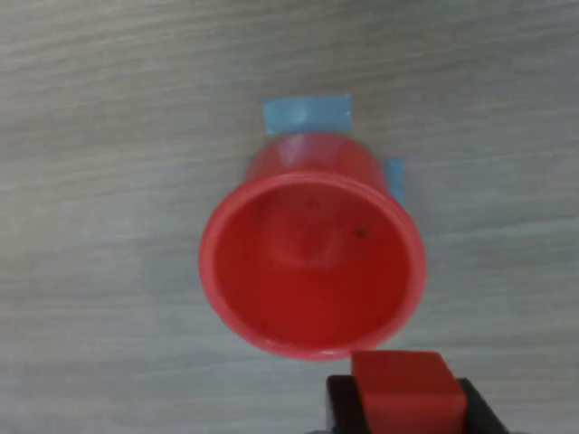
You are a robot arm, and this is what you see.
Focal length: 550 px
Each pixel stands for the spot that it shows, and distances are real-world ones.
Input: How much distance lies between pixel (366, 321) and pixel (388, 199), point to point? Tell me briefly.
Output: Around 66 mm, point to point.
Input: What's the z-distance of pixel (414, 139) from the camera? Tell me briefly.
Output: 279 mm.
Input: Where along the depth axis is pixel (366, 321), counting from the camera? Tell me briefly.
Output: 254 mm from the camera.
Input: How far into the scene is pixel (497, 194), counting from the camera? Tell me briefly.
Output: It's roughly 289 mm from the lens.
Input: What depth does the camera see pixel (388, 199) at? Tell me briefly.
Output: About 217 mm from the camera.
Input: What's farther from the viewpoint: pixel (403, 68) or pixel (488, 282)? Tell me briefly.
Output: It would be pixel (488, 282).
